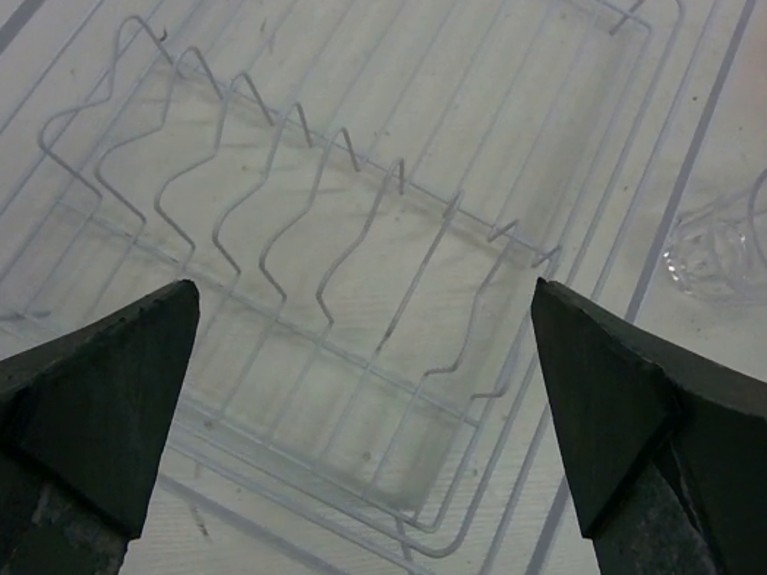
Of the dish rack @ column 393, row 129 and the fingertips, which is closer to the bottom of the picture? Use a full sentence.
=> The fingertips are nearer the bottom of the picture than the dish rack @ column 393, row 129.
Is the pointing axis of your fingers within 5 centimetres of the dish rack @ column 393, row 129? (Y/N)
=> N
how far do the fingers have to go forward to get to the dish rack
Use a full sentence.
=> The approach-axis offset between the TCP and the dish rack is 22.1 centimetres.
